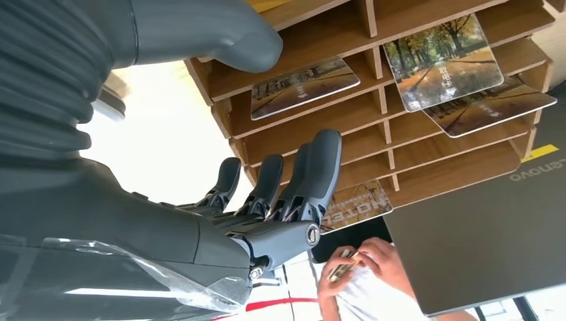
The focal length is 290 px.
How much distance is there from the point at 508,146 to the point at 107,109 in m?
0.330

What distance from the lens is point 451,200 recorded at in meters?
0.345

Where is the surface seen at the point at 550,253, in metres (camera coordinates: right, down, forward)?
(0.247, 0.083, 0.263)

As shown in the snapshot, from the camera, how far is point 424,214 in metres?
0.346

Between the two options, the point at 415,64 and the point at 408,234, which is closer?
the point at 415,64

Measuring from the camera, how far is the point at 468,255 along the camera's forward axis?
0.291 m

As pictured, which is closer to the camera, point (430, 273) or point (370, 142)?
point (370, 142)

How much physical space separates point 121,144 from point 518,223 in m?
0.432

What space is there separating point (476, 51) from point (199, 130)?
0.871ft

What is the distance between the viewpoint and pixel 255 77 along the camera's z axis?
0.560 feet

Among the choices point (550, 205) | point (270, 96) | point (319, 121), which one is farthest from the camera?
point (550, 205)

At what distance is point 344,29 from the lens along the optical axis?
0.561 ft

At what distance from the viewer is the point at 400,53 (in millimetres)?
175

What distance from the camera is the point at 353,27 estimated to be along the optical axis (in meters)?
0.170

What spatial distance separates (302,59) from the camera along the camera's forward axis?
170 millimetres

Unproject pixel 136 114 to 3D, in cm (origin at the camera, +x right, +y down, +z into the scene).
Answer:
(-14.5, -4.9, 28.5)

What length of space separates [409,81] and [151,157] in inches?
11.81

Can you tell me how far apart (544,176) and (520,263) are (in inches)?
4.61

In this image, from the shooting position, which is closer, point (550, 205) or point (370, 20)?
point (370, 20)

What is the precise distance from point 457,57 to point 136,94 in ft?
0.840

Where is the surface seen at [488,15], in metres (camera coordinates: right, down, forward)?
(0.128, -0.092, 0.177)

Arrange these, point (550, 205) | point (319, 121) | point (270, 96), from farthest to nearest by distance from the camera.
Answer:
point (550, 205) > point (319, 121) > point (270, 96)

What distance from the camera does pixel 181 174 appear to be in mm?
401
